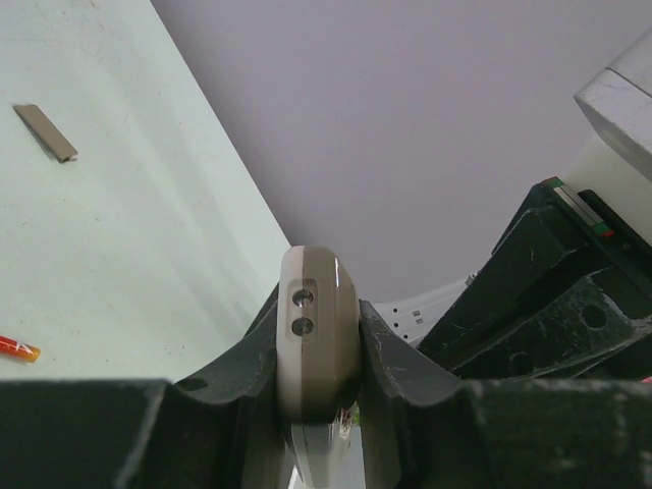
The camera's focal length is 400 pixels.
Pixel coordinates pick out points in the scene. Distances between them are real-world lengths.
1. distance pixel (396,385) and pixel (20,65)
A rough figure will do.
470 millimeters
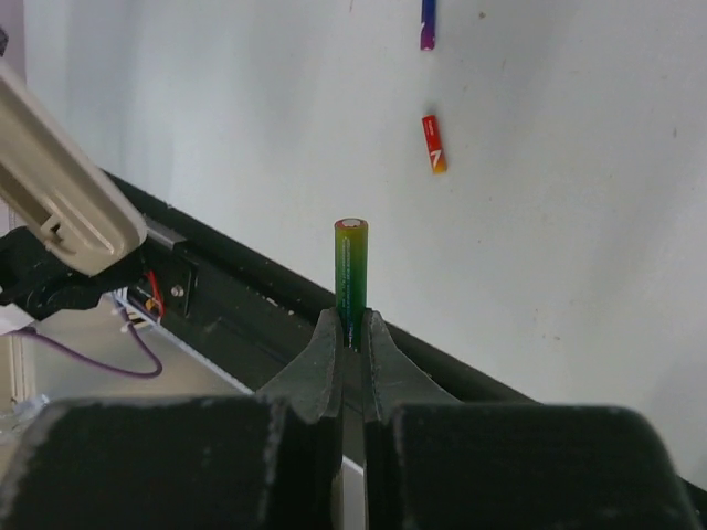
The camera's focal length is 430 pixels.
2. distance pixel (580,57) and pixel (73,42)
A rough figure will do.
554 millimeters
